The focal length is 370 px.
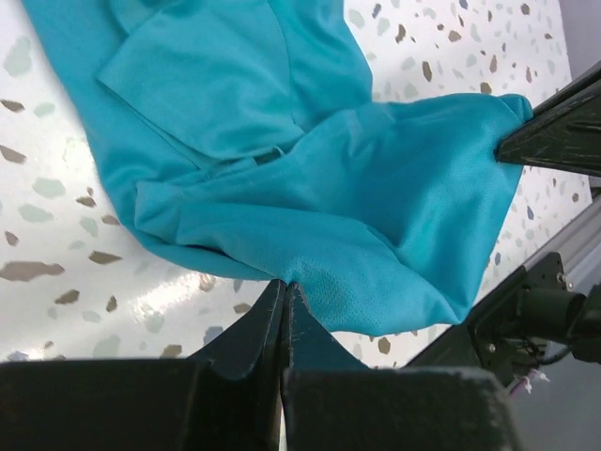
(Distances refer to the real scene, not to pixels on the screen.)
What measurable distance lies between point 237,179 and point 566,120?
194 mm

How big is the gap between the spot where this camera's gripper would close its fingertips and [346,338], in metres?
0.207

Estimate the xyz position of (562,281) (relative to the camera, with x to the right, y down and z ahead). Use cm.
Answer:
(35.6, 7.4, 50.5)

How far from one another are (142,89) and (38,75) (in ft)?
0.188

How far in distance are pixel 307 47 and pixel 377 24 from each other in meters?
0.101

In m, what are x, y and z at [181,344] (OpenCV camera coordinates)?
(-0.090, 0.083, 0.262)

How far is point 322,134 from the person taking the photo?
0.908 ft

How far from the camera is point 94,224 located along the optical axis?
0.758 ft

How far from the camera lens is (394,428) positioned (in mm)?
30

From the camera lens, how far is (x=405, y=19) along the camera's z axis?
1.169ft

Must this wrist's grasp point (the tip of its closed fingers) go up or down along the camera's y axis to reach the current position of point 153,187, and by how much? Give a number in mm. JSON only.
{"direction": "up", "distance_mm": 50}

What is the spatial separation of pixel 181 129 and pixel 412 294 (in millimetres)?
176

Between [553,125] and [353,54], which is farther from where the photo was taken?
[353,54]

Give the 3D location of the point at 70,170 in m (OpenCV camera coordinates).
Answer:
(-0.145, -0.036, 0.223)

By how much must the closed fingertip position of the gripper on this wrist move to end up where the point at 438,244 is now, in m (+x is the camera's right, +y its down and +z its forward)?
(0.084, -0.015, 0.061)

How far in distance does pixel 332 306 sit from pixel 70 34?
0.716ft

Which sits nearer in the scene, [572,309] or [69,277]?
[69,277]

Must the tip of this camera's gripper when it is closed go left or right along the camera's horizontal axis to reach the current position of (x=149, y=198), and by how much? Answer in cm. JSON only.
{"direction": "left", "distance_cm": 8.9}

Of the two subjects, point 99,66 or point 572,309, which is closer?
point 99,66

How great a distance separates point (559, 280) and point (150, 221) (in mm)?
529

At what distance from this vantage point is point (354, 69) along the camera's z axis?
0.978ft

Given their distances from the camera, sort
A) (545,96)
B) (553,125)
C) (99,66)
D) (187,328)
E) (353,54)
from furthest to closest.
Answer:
(545,96) > (353,54) > (187,328) > (99,66) > (553,125)

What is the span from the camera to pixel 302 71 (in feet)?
0.915

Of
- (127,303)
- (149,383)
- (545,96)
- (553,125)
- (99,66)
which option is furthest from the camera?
(545,96)

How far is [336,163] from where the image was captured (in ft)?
0.906

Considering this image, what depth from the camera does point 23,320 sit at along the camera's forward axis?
8.46 inches

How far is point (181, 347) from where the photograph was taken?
26.2 cm
